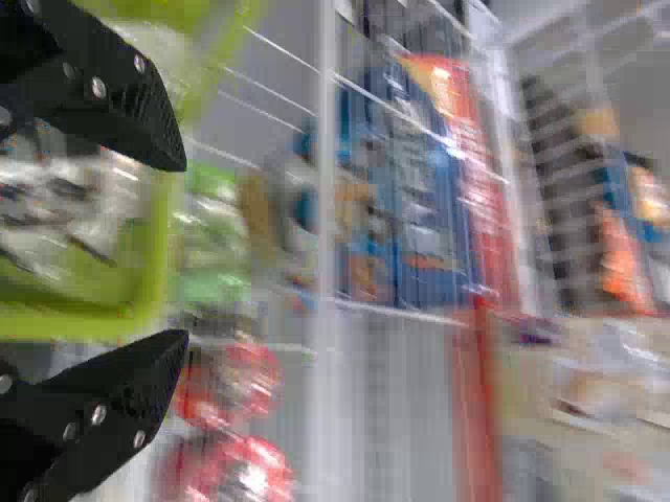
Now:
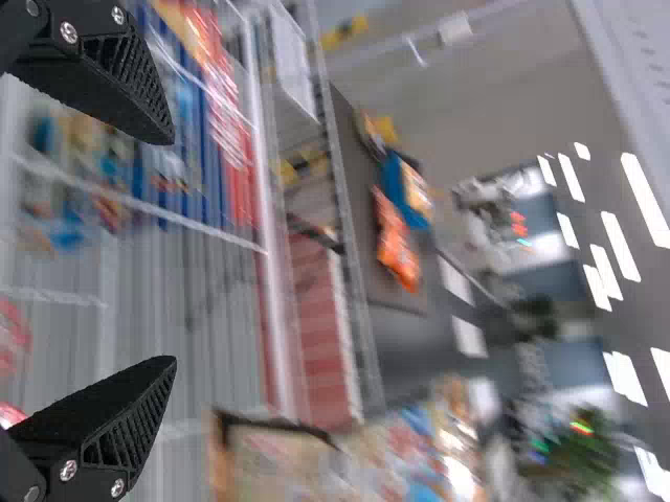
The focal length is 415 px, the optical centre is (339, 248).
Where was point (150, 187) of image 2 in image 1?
[403, 267]
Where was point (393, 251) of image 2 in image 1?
[621, 275]
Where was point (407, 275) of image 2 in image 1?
[641, 306]
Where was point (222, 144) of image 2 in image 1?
[474, 209]
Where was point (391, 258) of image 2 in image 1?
[618, 284]
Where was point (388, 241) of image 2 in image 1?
[616, 263]
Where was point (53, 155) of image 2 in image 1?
[313, 230]
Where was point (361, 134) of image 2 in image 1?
[579, 137]
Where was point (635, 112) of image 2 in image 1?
out of view
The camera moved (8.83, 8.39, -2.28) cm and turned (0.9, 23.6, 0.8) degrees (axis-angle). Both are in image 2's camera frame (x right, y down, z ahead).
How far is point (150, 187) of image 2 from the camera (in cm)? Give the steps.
Same point in image 1: (403, 267)
Lens distortion: small
Without the rotation = (403, 267) rotated by (-0.9, -23.6, -0.8) degrees = (229, 274)
Shift in y = 274 - 187 = 87 px
Pixels from centre = 274 - 248 = 26 px
Depth = (focal length × move down - pixels from centre × move ahead) / shift = (415 × 8.39 - 26 × (-2.28)) / 87 = (3481.85 - (-59.28)) / 87 = 3541.13 / 87 = 40.7 cm
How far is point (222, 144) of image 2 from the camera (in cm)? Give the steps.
Same point in image 1: (474, 209)
Lens distortion: small
Without the rotation = (474, 209) rotated by (-0.9, -23.6, -0.8) degrees = (298, 217)
Shift in x = 298 - 222 = 76 px
Pixels from centre = 298 - 339 = -41 px
Depth = (focal length × move right - pixels from centre × move ahead) / shift = (415 × 8.83 - (-41) × (-2.28)) / 76 = (3664.45 - 93.48) / 76 = 3570.97 / 76 = 47.0 cm
